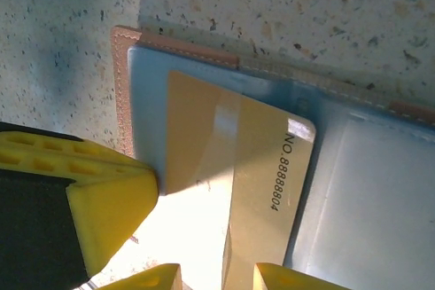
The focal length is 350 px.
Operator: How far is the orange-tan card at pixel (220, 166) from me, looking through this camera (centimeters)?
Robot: I'd estimate 11.6 centimetres.
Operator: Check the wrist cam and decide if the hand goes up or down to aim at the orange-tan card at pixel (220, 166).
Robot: It's up.
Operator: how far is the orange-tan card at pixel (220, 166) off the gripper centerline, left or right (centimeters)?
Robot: Best guess: 0.1 centimetres to the right.
